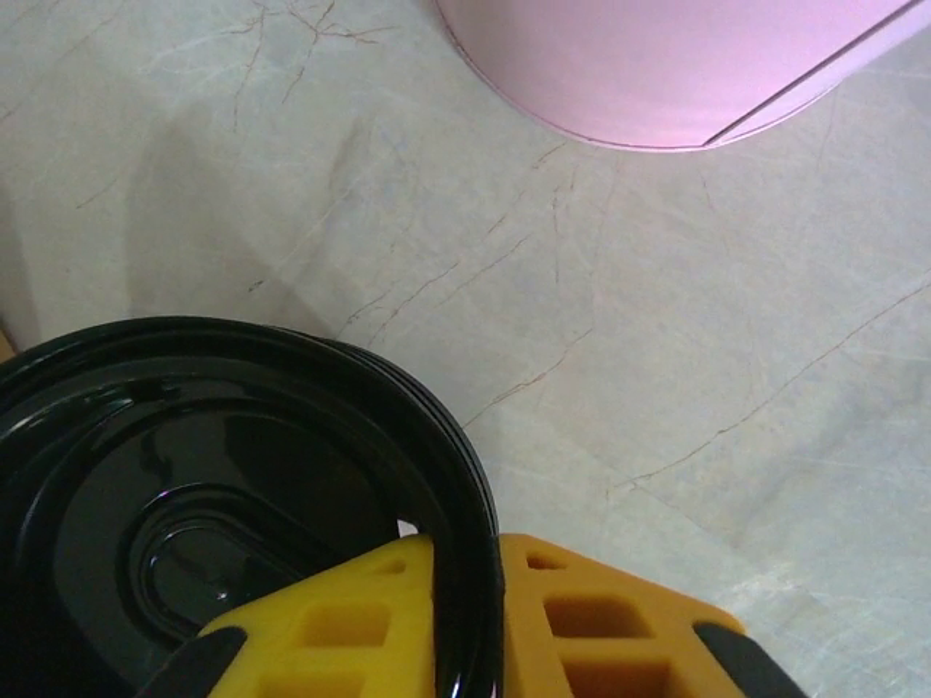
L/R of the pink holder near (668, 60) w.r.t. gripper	right
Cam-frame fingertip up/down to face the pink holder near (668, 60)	up
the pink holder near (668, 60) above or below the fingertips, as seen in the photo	above
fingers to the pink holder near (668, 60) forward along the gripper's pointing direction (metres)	0.020
